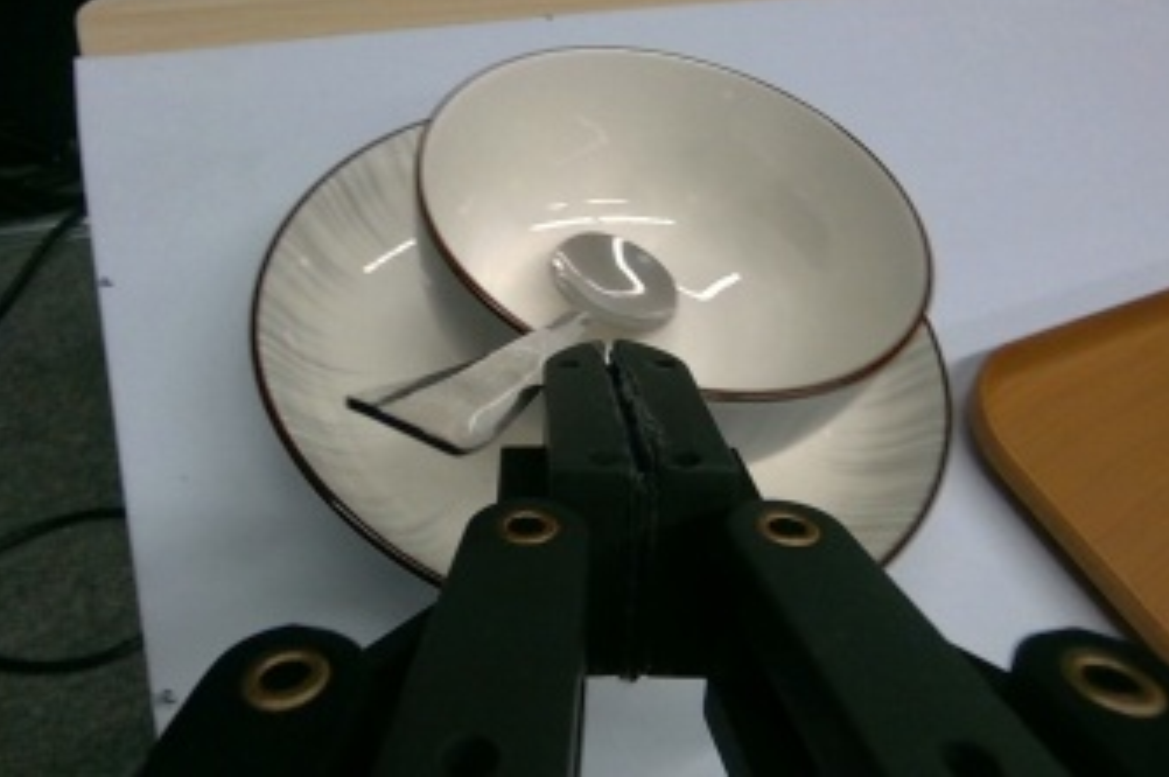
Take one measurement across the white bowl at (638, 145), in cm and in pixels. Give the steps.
Actual span ≈ 11.3 cm
Opposite edges: (428, 129), (926, 305)
Span in the image = √((926 - 428)² + (305 - 129)²) = 528 px
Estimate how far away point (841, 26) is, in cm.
40.2
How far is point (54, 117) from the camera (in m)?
1.13
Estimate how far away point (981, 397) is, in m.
0.23
